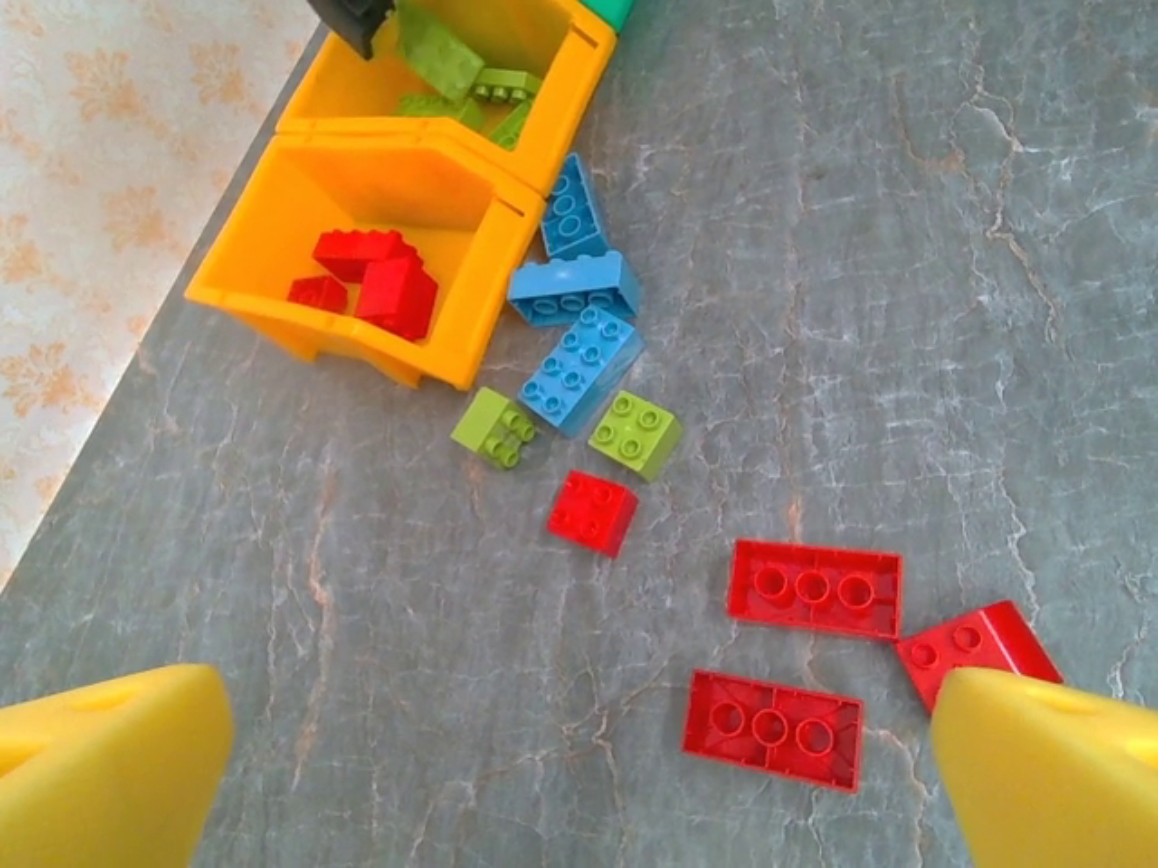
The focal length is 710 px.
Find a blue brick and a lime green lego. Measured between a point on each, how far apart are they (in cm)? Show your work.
Blue brick: pixel (576, 378), depth ≈ 36.1 cm
Lime green lego: pixel (637, 433), depth ≈ 33.6 cm
Difference in the image plane ≈ 4.0 cm
Depth difference = 36.1 - 33.6 = 2.5 cm
Distance = √(difference in the image plane² + depth difference²) = √(4.0² + 2.5²) = 4.7 cm
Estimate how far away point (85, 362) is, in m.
0.55
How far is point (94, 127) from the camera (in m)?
0.52
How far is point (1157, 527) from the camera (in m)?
0.26
